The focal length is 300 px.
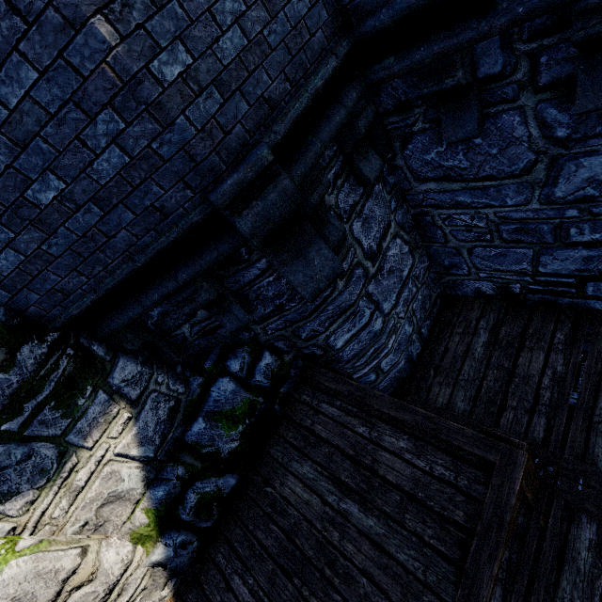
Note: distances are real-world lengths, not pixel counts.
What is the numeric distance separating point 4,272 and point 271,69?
7.67 feet

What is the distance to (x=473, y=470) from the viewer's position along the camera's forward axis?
2381mm

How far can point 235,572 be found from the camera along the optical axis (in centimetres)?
295

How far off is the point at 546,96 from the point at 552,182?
0.91m

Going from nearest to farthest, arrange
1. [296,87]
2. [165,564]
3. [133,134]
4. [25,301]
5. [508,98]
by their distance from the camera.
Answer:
[133,134] → [296,87] → [25,301] → [508,98] → [165,564]

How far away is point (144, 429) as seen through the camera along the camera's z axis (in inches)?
120

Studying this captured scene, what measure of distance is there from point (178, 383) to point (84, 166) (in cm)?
243

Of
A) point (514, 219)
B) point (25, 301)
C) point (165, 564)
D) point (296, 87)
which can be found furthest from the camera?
point (514, 219)

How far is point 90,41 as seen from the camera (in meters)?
1.41

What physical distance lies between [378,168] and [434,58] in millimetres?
1172

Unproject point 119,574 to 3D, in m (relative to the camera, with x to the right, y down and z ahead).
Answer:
(-1.71, 2.57, 2.84)

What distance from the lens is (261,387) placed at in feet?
11.9

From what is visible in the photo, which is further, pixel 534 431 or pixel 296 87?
pixel 534 431

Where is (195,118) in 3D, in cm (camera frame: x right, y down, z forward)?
(-61, -104, 172)

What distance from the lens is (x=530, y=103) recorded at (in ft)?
8.63

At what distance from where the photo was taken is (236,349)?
3.70m

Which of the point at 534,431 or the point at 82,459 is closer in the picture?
the point at 82,459

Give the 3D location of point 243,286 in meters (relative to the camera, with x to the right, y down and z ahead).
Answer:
(-0.60, -0.15, 3.14)

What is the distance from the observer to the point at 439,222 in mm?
4297

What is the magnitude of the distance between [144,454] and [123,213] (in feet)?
8.06

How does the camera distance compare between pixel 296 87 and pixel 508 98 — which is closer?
pixel 296 87

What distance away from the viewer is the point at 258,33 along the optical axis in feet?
6.26

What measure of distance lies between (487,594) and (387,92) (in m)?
4.28
